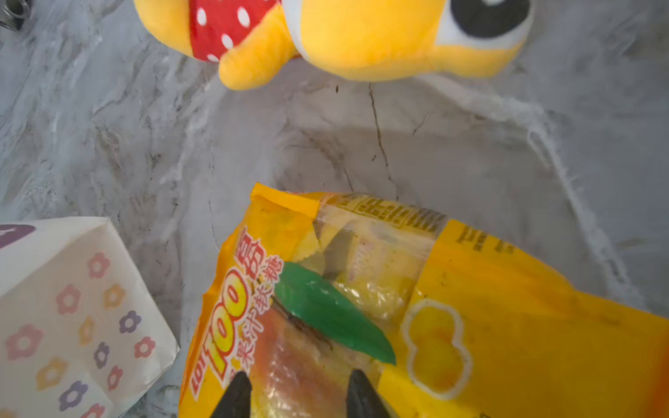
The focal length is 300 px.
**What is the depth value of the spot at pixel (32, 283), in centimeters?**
12.2 centimeters

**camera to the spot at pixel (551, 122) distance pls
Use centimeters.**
16.4 centimeters

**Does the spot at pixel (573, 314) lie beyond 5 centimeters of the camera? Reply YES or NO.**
YES

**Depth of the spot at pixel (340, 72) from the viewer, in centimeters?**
14.6 centimeters

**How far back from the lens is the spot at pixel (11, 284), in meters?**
0.115 meters

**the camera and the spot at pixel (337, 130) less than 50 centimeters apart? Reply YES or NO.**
YES

